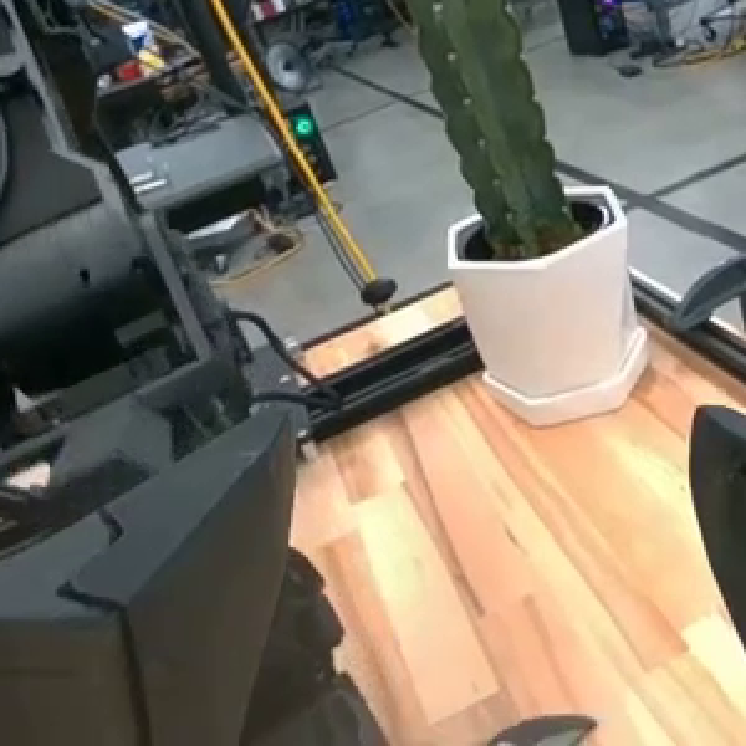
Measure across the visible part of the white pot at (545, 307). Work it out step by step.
True size ≈ 11.9 cm
Opposite edges: (474, 334), (631, 286)
Size in the image = √((631 - 474)² + (334 - 286)²) = 164 px
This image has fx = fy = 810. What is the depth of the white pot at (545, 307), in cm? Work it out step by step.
Distance = focal length · true size / size in the image = 810 · 11.9 / 164 = 58.8 cm
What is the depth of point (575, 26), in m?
5.35
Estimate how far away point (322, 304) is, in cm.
327.0
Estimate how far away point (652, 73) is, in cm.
461.9
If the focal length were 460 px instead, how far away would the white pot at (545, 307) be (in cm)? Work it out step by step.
Distance = focal length · true size / size in the image = 460 · 11.9 / 164 = 33.4 cm
